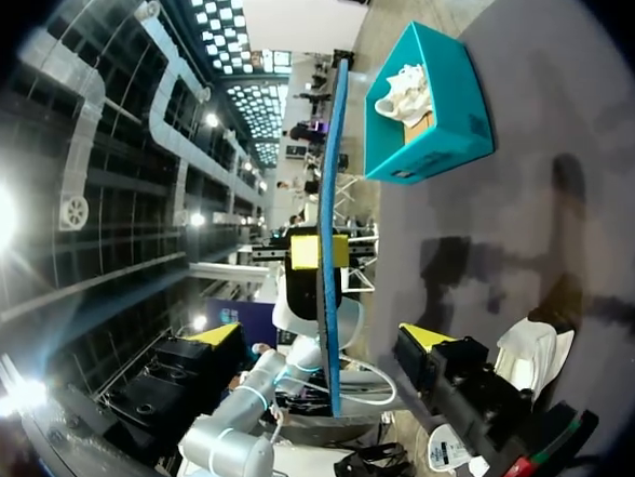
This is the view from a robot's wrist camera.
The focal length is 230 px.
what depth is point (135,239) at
14.0 feet
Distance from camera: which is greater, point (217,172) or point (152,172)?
Point (217,172)
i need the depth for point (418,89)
1.4 feet
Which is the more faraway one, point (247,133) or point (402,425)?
Point (247,133)
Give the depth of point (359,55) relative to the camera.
12.0 feet
